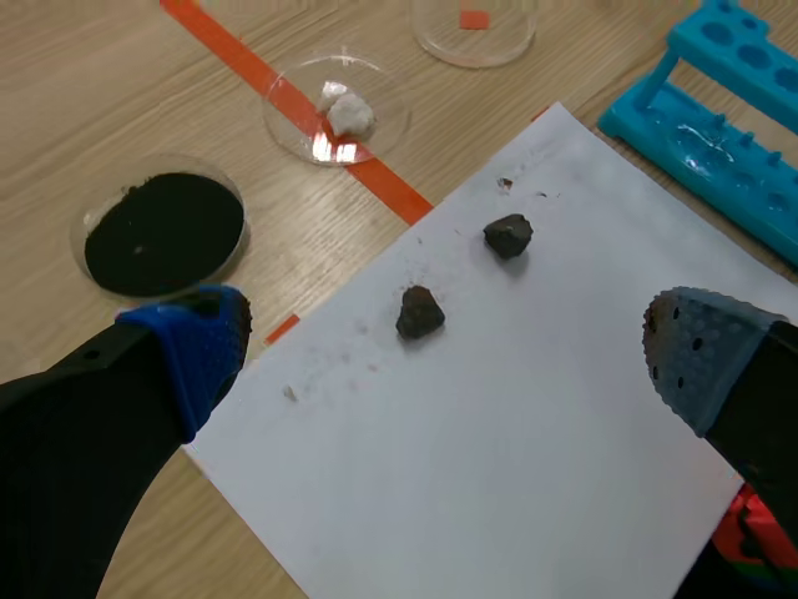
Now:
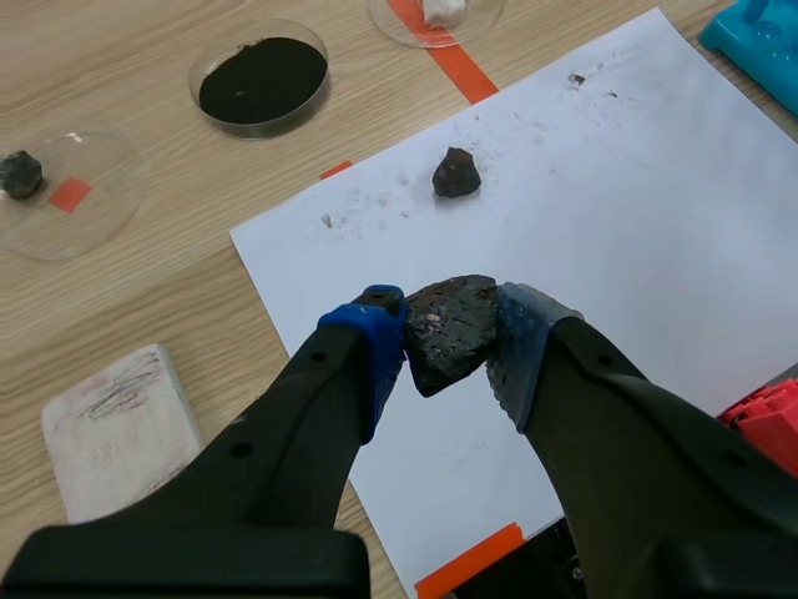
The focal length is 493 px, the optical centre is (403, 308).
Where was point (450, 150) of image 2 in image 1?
[409, 291]
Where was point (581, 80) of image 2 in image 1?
[509, 183]
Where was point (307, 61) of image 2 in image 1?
[216, 201]
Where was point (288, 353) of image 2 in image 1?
[289, 572]
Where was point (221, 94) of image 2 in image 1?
[115, 255]
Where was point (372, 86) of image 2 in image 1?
[296, 219]
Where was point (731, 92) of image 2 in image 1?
[641, 179]
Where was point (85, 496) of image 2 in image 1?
out of view
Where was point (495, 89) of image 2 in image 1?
[429, 204]
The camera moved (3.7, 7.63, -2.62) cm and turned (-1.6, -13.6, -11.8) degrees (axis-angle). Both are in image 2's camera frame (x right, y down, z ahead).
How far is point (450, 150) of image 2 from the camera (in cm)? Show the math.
Same point in image 1: (409, 291)
Lens distortion: small
Without the rotation = (409, 291) rotated by (1.6, 13.6, 11.8) degrees = (533, 290)
Parallax in y = 290 − 150 = 140 px
Pixels from centre = 290 − 308 = -18 px
Depth = (focal length × move down − pixels from centre × move ahead) ÷ parallax = (493 × 7.63 − (-18) × (-2.62)) ÷ 140 = (3761.59 − 47.16) ÷ 140 = 3714.43 ÷ 140 = 26.5 cm
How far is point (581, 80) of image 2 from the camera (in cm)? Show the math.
Same point in image 1: (509, 183)
Lens distortion: small
Without the rotation = (509, 183) rotated by (1.6, 13.6, 11.8) degrees = (669, 196)
Parallax in y = 196 − 80 = 116 px
Pixels from centre = 196 − 308 = -112 px
Depth = (focal length × move down − pixels from centre × move ahead) ÷ parallax = (493 × 7.63 − (-112) × (-2.62)) ÷ 116 = (3761.59 − 293.44) ÷ 116 = 3468.15 ÷ 116 = 29.9 cm
